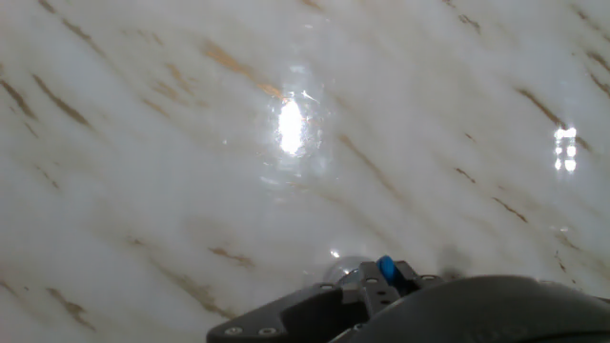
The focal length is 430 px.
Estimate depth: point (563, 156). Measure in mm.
approximately 409 mm
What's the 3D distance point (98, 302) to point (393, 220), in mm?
approximately 276 mm
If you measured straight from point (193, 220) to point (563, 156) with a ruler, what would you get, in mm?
approximately 351 mm
